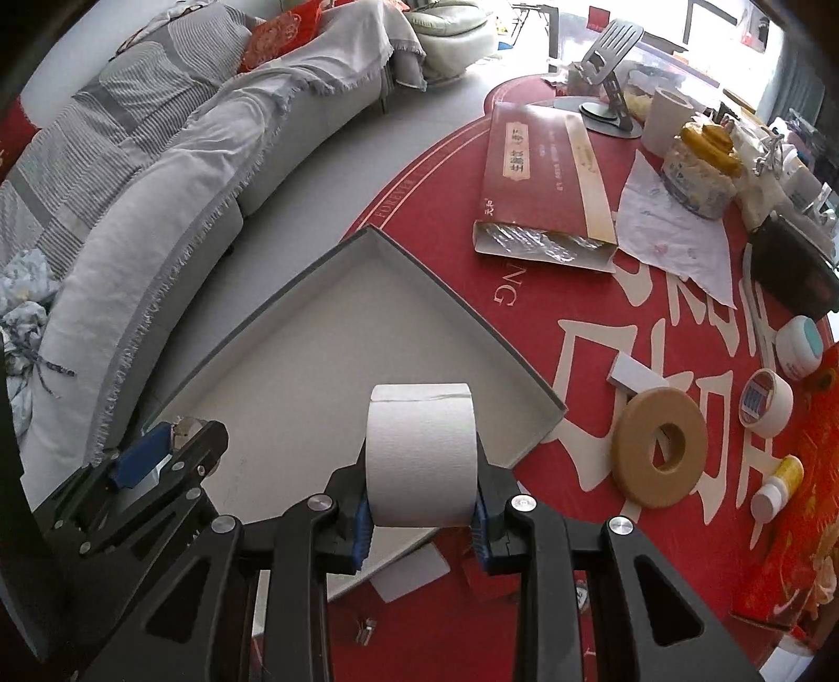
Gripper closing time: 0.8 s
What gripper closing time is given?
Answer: 0.8 s
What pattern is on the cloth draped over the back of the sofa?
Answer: It has grey and white stripes.
What's the white tape roll near (420,451)'s width? No need to be exact.
Answer: around 3cm
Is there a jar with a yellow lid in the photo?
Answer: Yes, there is
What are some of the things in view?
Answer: Sofa, red table, tray, rolls, jar, bottles, gripper
